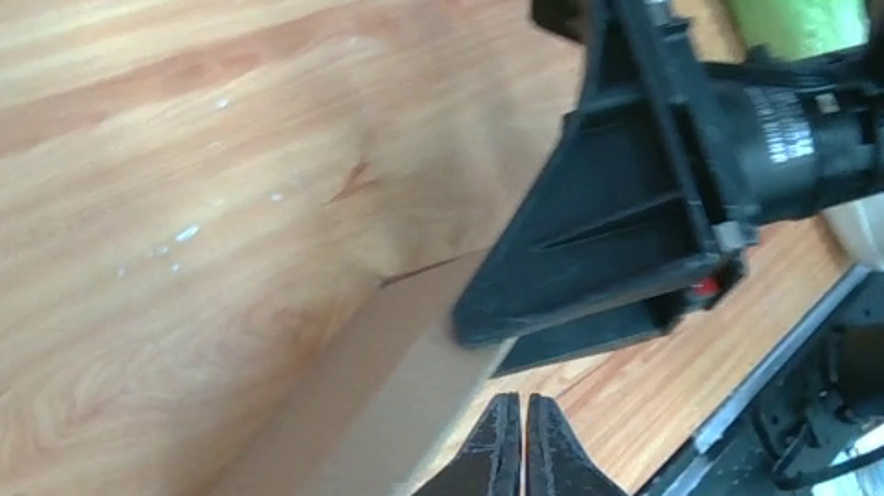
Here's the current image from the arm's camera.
The side of the gripper that the box @ (355, 430) is on is the left.
Along the tool axis, the box @ (355, 430) sits beyond the tool tip by 42 mm.
